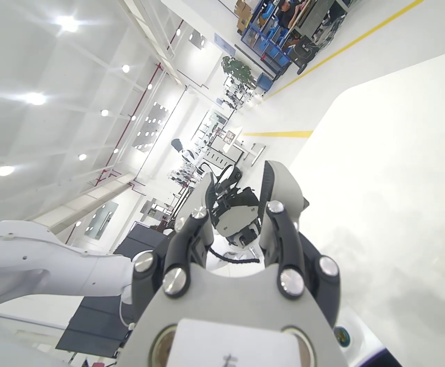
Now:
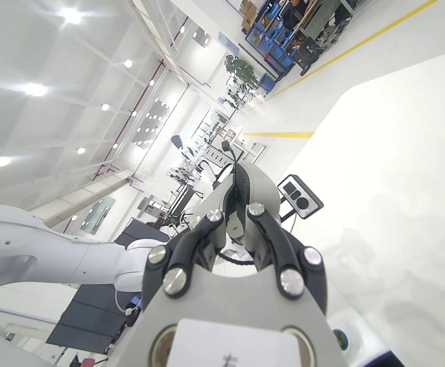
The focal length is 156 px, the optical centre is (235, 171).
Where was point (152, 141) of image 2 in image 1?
[152, 144]
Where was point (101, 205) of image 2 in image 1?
[104, 210]
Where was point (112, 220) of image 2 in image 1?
[116, 225]
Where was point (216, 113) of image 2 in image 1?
[214, 114]
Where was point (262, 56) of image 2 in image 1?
[258, 56]
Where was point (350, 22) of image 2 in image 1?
[345, 19]
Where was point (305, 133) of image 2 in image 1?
[304, 132]
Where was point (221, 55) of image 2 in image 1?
[218, 56]
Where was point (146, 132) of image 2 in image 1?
[146, 136]
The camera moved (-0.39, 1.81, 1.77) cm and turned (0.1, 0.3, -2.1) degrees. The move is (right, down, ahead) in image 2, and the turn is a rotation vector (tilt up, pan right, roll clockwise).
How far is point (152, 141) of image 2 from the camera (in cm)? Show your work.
In image 1: (152, 144)
Lens distortion: small
Corrected for the turn = (152, 144) rotated by (-0.1, -0.3, 2.1) degrees = (152, 141)
Shift in x = 152 - 152 = 0 px, too small to triangulate
Depth ≈ 652.7 cm
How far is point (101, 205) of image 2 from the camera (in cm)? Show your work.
In image 1: (104, 210)
Lens distortion: small
Corrected for the turn = (104, 210) rotated by (-0.1, -0.3, 2.1) degrees = (101, 206)
Shift in y = 206 - 205 = 1 px, too small to triangulate
Depth ≈ 579.2 cm
